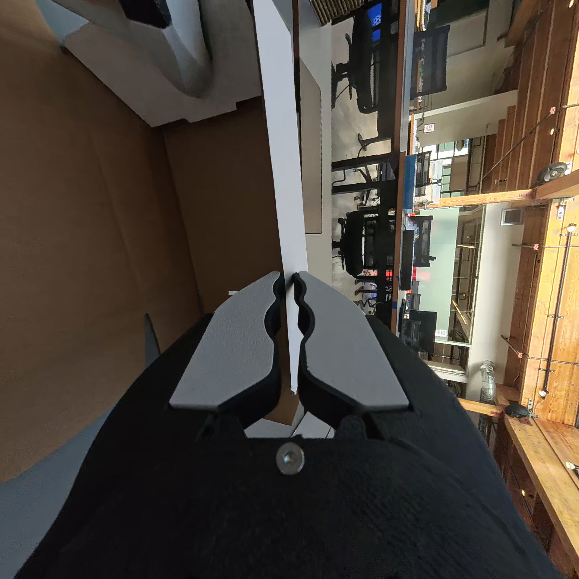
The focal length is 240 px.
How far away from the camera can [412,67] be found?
6.517 ft

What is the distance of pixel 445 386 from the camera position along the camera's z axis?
0.225 ft

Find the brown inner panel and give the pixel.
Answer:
(94, 219)

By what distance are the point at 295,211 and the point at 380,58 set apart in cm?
199.2

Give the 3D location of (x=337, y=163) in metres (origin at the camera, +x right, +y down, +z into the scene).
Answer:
(0.372, -0.964, 1.865)

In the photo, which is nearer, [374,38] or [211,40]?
[211,40]

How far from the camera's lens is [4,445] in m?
0.115

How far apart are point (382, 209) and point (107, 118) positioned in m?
1.659

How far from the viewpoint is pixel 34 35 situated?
11.5 centimetres

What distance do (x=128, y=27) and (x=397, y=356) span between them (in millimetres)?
156

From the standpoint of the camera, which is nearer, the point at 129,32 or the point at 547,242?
the point at 129,32

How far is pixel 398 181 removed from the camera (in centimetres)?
141.3

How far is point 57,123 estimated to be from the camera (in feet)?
0.408

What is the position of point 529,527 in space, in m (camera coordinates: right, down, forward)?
(4.452, 4.424, 4.508)

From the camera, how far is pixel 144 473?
48 mm

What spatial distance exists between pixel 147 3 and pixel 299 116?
13.93 inches

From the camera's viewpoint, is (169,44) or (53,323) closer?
(169,44)

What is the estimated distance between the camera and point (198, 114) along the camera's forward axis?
5.66 inches
